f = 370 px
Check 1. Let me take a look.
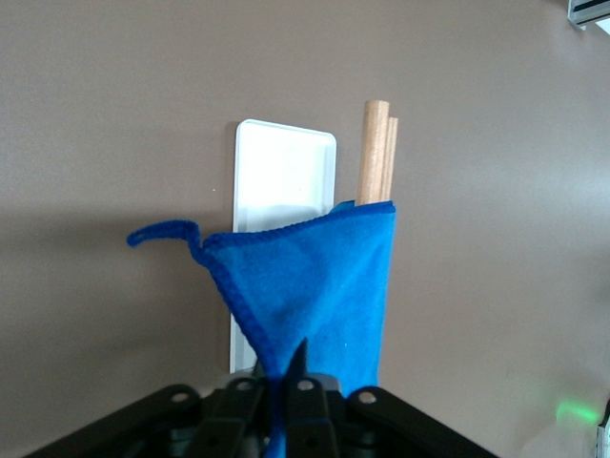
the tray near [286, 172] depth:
35.1 cm
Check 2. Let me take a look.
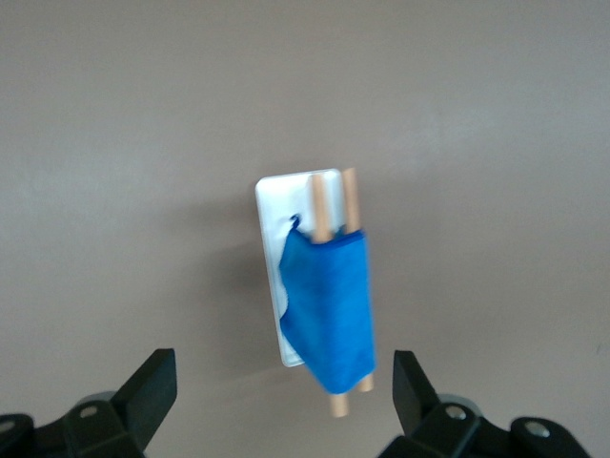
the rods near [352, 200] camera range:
37.3 cm
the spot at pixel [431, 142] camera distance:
51.1 cm
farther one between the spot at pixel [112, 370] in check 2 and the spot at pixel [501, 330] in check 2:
the spot at pixel [501, 330] in check 2
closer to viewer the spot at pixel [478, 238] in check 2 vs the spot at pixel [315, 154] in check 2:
the spot at pixel [315, 154] in check 2
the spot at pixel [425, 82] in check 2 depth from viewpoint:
50.0 cm
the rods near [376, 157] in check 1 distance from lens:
24.2 cm
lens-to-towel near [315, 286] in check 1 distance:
17.4 cm
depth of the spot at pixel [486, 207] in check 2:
54.6 cm
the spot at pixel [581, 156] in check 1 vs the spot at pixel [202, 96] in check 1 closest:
the spot at pixel [202, 96] in check 1
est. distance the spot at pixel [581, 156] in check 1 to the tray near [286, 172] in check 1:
74.8 cm
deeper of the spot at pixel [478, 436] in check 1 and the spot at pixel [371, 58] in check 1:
the spot at pixel [478, 436] in check 1
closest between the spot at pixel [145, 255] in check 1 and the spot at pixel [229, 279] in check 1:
the spot at pixel [229, 279] in check 1
